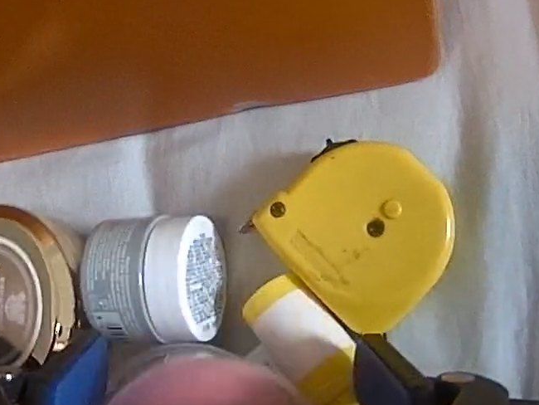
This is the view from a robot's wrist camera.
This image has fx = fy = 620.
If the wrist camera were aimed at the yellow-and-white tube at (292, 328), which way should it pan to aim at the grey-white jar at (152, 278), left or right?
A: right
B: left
B

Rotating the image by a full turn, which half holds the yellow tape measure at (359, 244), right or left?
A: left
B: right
B

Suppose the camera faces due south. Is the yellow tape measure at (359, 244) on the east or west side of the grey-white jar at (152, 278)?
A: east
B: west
B

